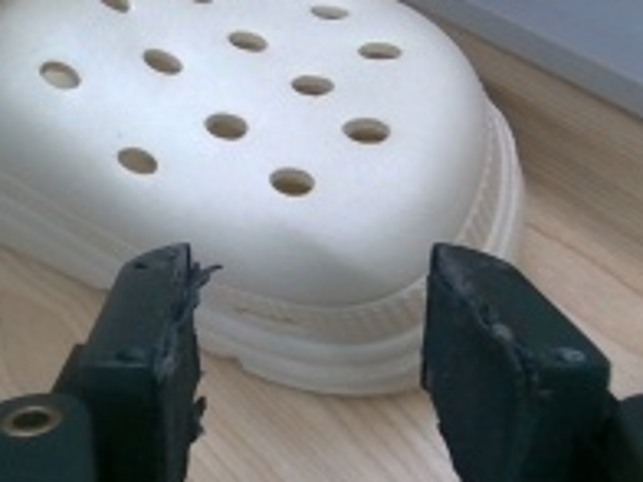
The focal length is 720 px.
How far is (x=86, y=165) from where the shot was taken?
159 mm

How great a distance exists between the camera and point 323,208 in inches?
5.73

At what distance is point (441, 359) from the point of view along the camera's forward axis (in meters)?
0.098

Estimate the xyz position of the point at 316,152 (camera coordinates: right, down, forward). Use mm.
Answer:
(-1, -19, 152)

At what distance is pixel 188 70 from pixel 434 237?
0.068 m

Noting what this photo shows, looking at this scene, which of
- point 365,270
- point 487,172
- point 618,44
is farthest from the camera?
point 618,44

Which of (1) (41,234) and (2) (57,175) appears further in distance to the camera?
(1) (41,234)

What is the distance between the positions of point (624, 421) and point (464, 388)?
2.2cm

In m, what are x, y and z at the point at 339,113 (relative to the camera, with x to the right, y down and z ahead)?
(0.003, -0.028, 0.157)

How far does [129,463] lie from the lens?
0.072 meters

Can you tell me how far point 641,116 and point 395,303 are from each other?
0.384 ft

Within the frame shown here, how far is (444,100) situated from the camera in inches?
6.23

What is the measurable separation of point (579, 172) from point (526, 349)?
0.495 feet

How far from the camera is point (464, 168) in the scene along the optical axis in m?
0.155

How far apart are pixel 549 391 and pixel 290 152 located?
0.296ft

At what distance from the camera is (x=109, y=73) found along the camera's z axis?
0.530 ft

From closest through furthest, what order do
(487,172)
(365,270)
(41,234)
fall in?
(365,270) < (487,172) < (41,234)

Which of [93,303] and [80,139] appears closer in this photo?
[80,139]

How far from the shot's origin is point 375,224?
5.72 inches

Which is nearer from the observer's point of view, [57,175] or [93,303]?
[57,175]

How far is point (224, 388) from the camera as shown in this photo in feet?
0.640

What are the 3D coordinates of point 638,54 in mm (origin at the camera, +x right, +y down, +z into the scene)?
(92, -55, 221)
